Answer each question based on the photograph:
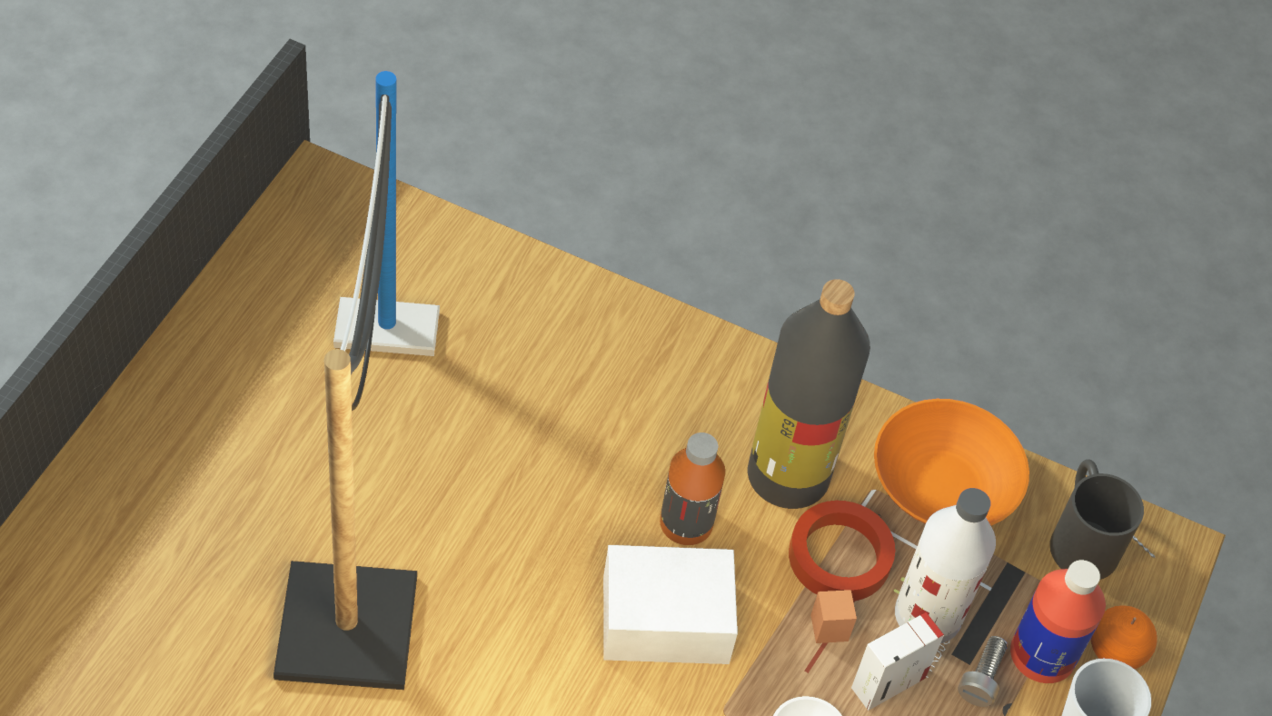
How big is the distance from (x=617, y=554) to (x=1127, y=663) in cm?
51.3

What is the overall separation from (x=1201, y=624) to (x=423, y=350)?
55.18 inches

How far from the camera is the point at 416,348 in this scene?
2.277 m

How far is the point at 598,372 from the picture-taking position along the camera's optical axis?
2296 mm

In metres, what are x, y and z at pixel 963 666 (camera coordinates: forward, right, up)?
(2.124, 0.325, -0.306)

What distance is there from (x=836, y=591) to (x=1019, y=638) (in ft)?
0.611

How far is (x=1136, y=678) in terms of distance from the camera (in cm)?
201.9

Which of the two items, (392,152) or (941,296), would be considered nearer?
(392,152)

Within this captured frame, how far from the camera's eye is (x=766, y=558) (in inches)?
85.79

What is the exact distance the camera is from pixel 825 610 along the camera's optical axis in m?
2.094

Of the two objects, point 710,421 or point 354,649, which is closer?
point 354,649

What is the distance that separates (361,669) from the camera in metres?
2.048

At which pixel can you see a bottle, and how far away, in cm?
[949,564], 201.6 cm

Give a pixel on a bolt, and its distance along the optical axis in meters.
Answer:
[982, 678], 2.075 meters

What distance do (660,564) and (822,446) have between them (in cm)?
20.2

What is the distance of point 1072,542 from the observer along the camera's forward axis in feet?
7.101

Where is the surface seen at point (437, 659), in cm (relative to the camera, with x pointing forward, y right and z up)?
(207.8, -19.3, -29.2)

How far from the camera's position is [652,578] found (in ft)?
6.822

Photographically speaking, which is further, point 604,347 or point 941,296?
point 941,296
